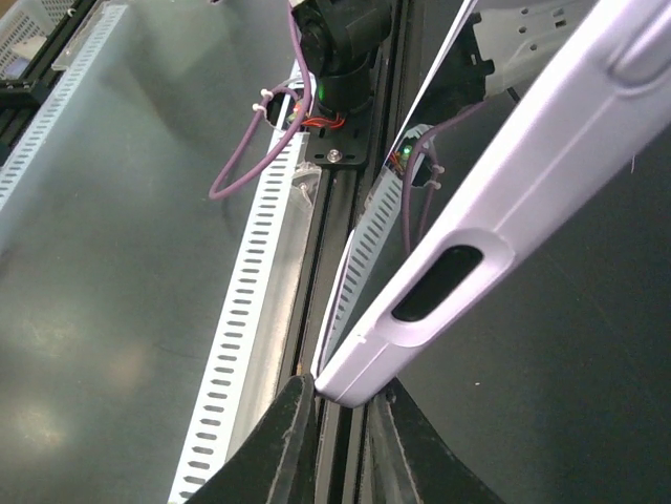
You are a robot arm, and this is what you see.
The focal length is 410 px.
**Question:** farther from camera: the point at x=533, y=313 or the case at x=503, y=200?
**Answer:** The point at x=533, y=313.

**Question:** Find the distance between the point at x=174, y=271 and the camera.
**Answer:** 16.8 inches.

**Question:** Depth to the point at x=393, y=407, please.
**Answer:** 2.9 inches.

